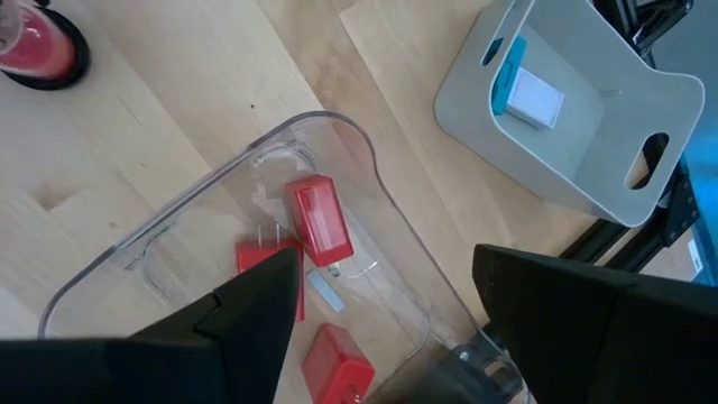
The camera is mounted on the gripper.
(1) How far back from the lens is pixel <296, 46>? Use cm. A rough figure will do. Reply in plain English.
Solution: Pixel <296, 46> is at a depth of 26 centimeters.
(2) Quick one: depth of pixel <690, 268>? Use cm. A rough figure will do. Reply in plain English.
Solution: The distance from the camera to pixel <690, 268> is 47 centimeters.
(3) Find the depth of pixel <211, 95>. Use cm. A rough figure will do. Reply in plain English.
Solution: In camera coordinates, pixel <211, 95> has a depth of 25 centimeters.
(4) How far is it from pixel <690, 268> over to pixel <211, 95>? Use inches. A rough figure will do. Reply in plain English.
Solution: In the real scene, pixel <690, 268> and pixel <211, 95> are separated by 23 inches, point to point.
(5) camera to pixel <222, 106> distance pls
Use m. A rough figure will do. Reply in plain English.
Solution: The distance between the lens and pixel <222, 106> is 0.25 meters.
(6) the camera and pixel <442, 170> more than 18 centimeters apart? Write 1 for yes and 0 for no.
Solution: 1
